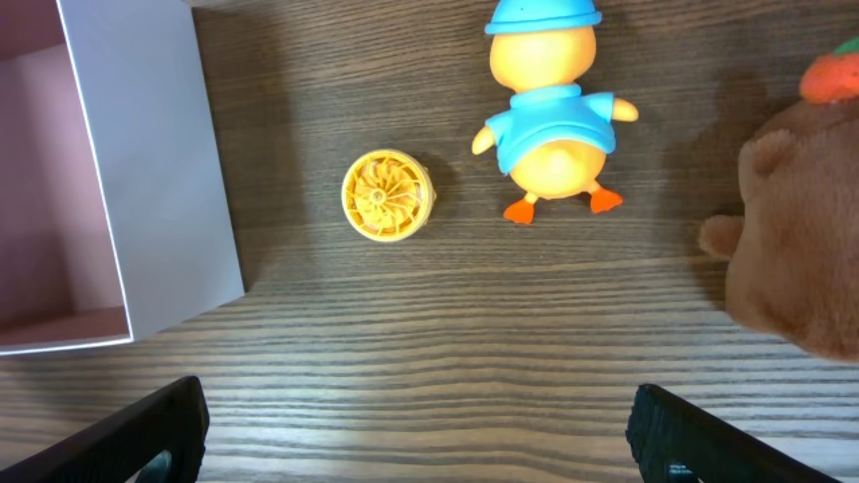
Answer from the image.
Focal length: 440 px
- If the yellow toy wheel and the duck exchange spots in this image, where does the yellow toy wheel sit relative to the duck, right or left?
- Right.
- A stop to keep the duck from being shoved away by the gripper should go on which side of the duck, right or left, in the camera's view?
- Right.
